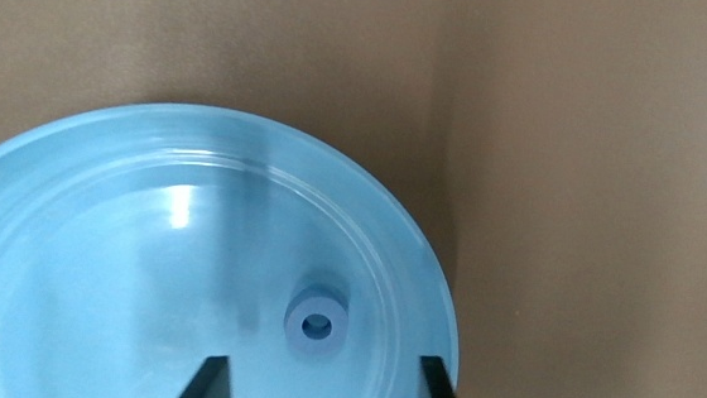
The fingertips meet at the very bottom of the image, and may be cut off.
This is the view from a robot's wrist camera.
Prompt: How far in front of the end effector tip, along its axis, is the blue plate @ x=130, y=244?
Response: approximately 1.6 centimetres

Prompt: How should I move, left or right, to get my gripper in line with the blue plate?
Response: left

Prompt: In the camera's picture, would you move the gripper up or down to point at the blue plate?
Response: up

